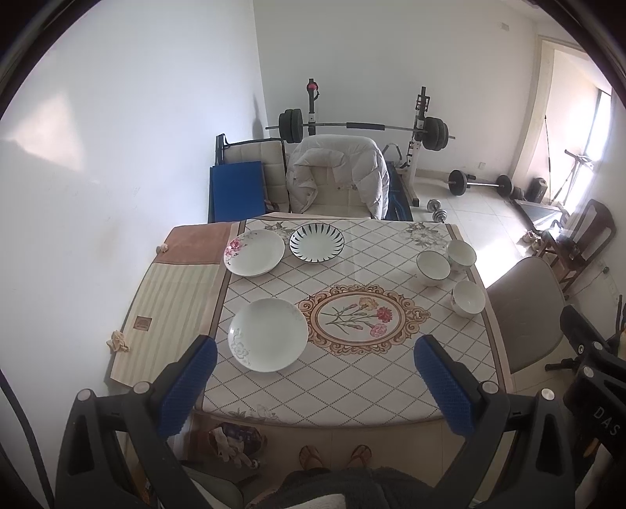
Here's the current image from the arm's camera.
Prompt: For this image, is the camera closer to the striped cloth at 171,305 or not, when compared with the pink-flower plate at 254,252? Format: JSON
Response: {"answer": true}

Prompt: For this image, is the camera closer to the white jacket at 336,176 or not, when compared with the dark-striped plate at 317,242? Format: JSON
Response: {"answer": false}

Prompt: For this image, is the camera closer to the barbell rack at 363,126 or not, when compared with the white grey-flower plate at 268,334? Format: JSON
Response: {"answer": false}

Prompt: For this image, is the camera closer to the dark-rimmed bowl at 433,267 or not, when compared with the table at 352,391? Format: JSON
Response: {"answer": false}

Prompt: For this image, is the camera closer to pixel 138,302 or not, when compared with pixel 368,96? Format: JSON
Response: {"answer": true}

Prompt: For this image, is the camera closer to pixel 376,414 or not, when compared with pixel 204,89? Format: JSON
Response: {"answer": true}

